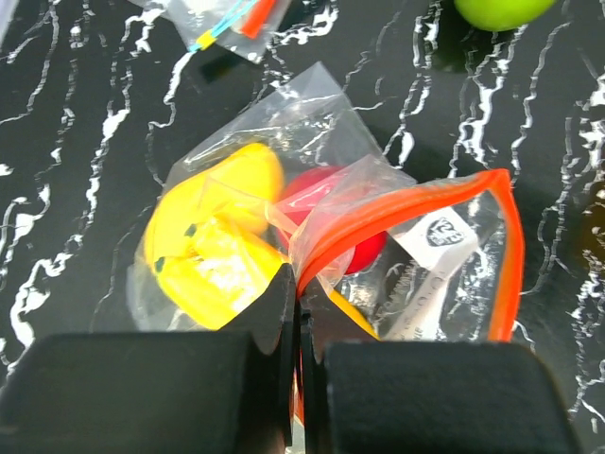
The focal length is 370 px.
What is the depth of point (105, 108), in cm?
30.2
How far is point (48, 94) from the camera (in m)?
0.30
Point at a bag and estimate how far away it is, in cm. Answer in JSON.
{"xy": [213, 248], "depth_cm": 22.5}
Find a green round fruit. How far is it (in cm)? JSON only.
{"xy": [490, 21], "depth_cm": 27.6}
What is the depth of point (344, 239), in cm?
13.0
